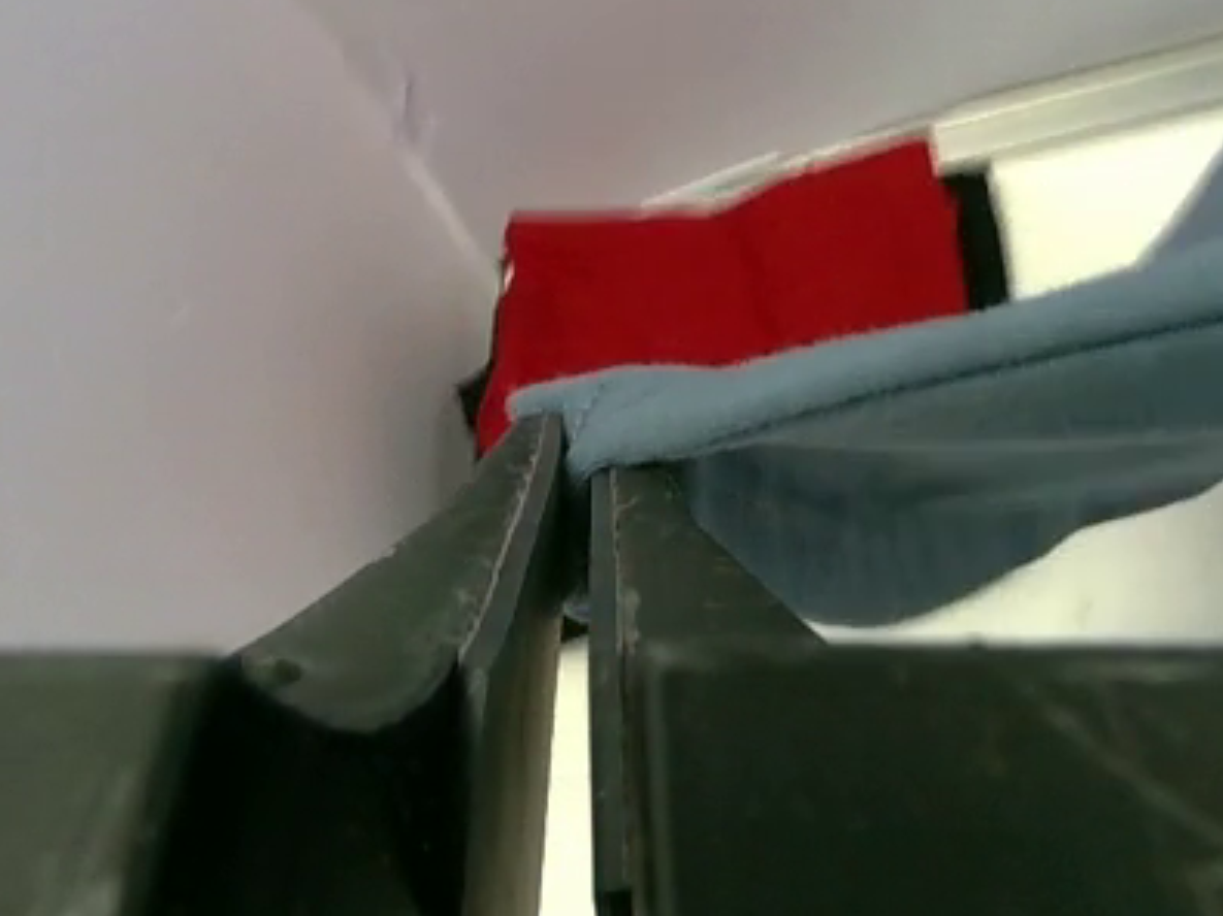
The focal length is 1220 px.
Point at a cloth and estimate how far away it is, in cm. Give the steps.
Position in the image: (837, 252)
Opposite edges: (497, 332), (953, 201)
Span in the image = √((953 - 497)² + (332 - 201)²) = 474 px
Physical span ≈ 25.8 cm
Depth = focal length · physical span / span in the image = 1220 · 25.8 / 474 = 66.4 cm
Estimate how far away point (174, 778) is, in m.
0.033
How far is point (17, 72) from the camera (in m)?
0.488
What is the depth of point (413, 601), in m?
0.088
